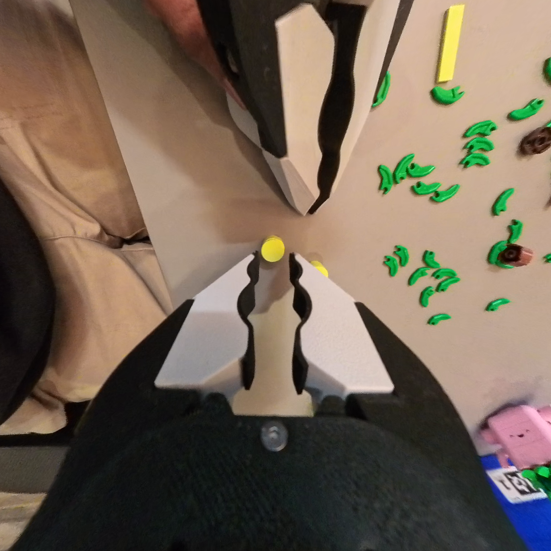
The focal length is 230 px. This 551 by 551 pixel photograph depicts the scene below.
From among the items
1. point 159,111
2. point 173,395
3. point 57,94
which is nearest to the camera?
point 173,395

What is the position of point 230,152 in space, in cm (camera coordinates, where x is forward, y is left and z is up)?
(14.8, 2.9, 7.9)

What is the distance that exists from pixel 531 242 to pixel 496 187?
0.197 ft

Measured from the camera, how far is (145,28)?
12.3cm

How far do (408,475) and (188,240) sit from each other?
166 millimetres

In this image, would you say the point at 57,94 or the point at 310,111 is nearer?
the point at 310,111

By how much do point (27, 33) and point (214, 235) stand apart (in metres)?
0.201

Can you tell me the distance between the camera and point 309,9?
0.065 metres

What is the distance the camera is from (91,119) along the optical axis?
7.53 inches

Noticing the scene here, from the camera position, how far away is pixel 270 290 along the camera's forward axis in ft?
0.620

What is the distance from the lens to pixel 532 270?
0.632 ft

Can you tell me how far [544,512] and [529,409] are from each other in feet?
0.347

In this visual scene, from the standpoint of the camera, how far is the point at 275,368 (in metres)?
0.222

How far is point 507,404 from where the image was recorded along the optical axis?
257 millimetres

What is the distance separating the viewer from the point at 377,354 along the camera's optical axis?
0.072 m

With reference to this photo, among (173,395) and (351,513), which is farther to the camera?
(173,395)

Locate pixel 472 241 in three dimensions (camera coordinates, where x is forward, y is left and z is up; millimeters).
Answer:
(180, -154, 26)
